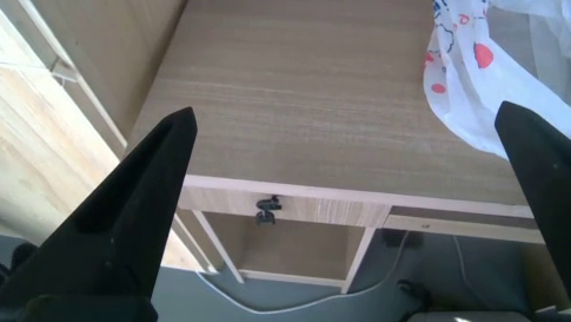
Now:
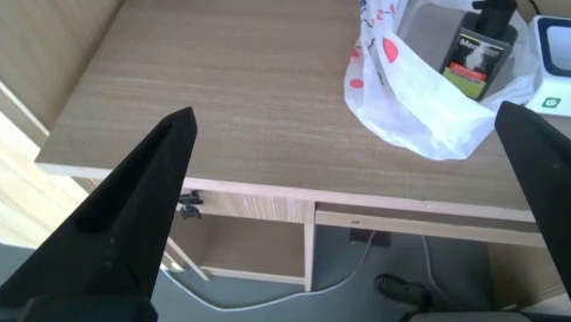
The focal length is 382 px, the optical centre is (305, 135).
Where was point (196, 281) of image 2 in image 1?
[230, 283]
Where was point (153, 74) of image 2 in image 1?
[226, 79]
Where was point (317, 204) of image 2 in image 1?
[393, 209]
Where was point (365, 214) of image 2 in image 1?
[439, 218]
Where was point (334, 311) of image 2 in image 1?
[371, 314]
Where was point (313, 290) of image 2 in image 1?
[349, 293]
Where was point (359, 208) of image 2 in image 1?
[436, 212]
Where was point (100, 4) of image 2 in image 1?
[167, 7]
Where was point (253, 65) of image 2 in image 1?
[325, 69]
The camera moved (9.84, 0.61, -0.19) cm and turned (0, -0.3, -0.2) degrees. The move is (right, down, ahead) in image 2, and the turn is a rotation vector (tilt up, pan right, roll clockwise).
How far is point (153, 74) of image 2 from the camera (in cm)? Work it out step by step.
Match in image 1: (226, 79)
Lens distortion: small
Corrected for the turn = (226, 79) rotated by (0, 0.3, 0.2) degrees = (228, 79)
Parallax in x = 228 - 153 = 75 px
Pixels from centre = 228 - 305 = -77 px
Depth = (focal length * move right - pixels from centre * move ahead) / parallax = (382 * 9.84 - (-77) * (-0.19)) / 75 = (3758.88 - 14.63) / 75 = 3744.25 / 75 = 49.9 cm
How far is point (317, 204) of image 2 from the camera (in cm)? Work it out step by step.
Match in image 1: (393, 209)
Lens distortion: small
Corrected for the turn = (393, 209) rotated by (0, 0.3, 0.2) degrees = (395, 209)
Parallax in x = 395 - 317 = 78 px
Pixels from centre = 395 - 305 = 90 px
Depth = (focal length * move right - pixels from centre * move ahead) / parallax = (382 * 9.84 - 90 * (-0.19)) / 78 = (3758.88 - (-17.1)) / 78 = 3775.98 / 78 = 48.4 cm
